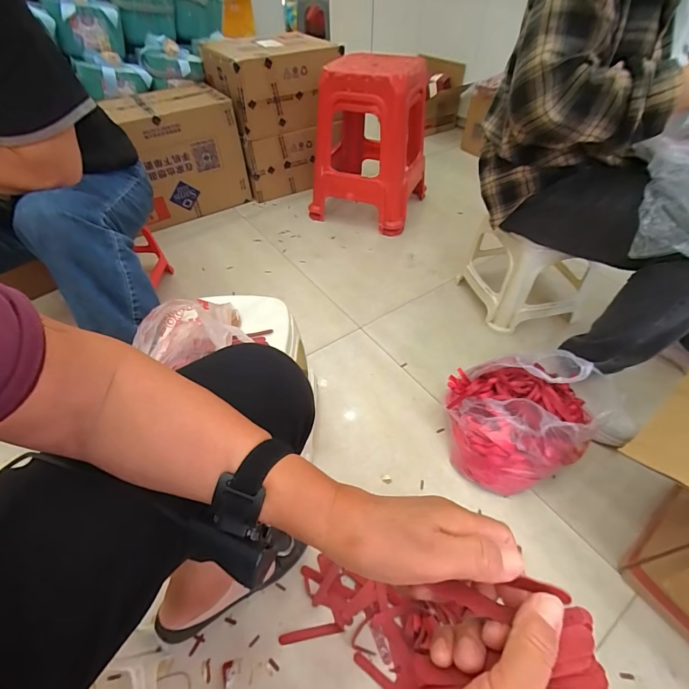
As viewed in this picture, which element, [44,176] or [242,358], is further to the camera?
[44,176]

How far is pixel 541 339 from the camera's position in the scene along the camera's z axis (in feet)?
3.455

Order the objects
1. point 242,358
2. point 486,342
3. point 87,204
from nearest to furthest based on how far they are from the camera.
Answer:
point 242,358 → point 87,204 → point 486,342

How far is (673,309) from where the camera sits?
0.641m

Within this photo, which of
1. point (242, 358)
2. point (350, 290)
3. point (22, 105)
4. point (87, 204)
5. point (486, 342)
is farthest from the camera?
point (350, 290)

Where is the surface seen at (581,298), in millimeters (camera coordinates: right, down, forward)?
(647, -124, 1003)

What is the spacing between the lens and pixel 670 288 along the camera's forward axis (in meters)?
0.639

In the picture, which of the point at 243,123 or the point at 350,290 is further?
the point at 243,123

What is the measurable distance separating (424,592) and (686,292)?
26.98 inches

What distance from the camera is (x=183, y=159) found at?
1320mm

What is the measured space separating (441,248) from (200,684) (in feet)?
4.243

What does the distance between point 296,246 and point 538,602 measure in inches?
50.30

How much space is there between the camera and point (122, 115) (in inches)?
49.19

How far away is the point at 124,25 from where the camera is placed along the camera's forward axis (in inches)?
53.37

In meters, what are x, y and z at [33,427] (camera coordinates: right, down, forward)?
(-0.207, 0.055, 0.244)

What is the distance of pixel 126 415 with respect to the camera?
0.891 feet

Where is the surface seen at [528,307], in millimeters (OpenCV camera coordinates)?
(489, -98, 975)

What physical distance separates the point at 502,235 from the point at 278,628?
3.061ft

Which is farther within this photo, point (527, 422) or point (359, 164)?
point (359, 164)

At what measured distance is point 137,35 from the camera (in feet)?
4.481

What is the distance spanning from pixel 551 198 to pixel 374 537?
2.489 feet

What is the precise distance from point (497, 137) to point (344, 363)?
61.9 centimetres

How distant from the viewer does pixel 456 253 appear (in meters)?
1.253
